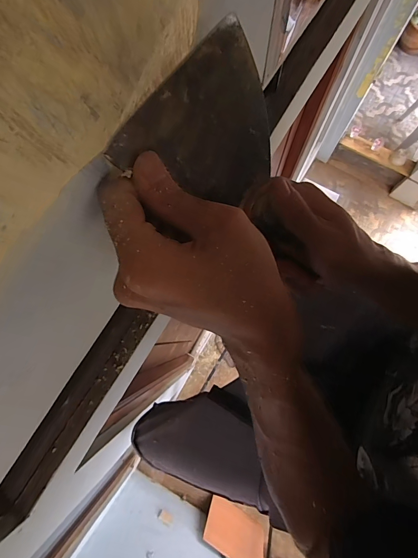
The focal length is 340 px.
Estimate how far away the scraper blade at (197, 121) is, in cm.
19.1
